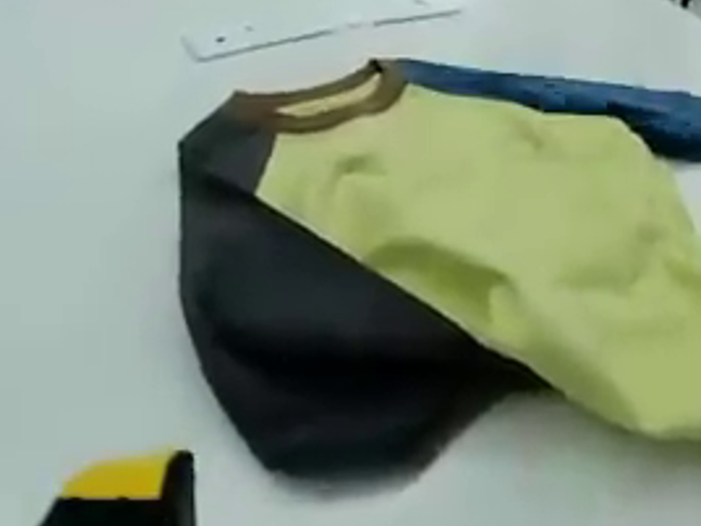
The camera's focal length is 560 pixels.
> Which of these two is further from the camera: the flat white sheet at (323,24), the brown collar at (323,95)?
The flat white sheet
> Between the black sleeve at (299,320) and the flat white sheet at (323,24), what's the distance (cm)?
37.2 centimeters
> Estimate how far from the lens the black sleeve at (299,320) is. (in cm)
22.8 centimeters
> what depth is the spot at pixel (587,263) at
(in cm)
23.3 centimeters
> For this image, determine the depth of the spot at pixel (370,14). (in cm)
52.7 centimeters
> Is the spot at pixel (58,140) less than 20 centimeters from the camera?
No
